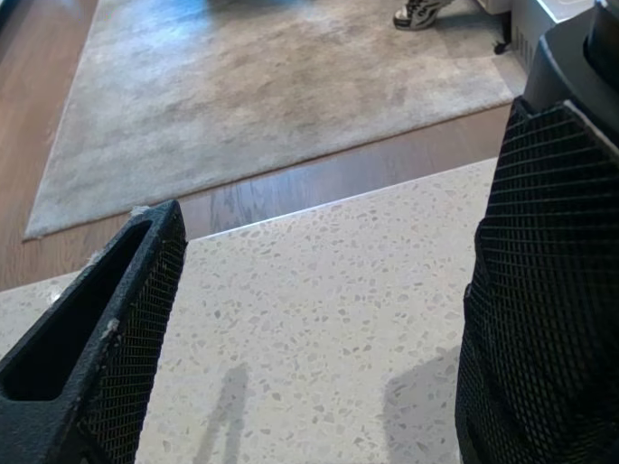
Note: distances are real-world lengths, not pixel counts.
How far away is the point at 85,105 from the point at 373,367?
2352 millimetres

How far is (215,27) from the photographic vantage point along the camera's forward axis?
253.3cm

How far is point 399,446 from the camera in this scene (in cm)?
21.4

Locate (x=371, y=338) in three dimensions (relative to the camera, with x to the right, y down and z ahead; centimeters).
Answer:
(2.7, 4.7, 25.0)

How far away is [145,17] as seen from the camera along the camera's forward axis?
280.0cm

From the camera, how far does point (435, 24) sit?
6.866ft

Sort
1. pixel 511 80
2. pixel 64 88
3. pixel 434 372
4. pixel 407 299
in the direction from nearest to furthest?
pixel 434 372, pixel 407 299, pixel 511 80, pixel 64 88

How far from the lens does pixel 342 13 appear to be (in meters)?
2.336

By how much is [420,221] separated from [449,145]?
1405 mm

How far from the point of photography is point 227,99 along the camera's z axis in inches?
83.02

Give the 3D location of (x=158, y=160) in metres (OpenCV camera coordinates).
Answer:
(-0.494, -0.238, 1.951)

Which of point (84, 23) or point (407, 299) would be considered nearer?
point (407, 299)

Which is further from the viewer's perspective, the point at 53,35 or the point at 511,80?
the point at 53,35

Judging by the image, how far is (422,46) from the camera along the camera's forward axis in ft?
6.609

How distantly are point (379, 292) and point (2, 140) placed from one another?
2410 millimetres

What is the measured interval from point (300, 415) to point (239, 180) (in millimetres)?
1573

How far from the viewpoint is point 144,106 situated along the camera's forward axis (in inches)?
87.18

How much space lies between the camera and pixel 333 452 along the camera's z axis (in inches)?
8.64

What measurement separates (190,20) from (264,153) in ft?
3.789

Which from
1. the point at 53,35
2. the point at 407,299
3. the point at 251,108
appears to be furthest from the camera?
the point at 53,35

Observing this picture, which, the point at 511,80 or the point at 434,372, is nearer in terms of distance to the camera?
the point at 434,372

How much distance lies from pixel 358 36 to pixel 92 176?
1080 mm

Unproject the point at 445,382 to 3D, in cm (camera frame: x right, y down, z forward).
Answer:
(5.5, 6.0, 22.7)
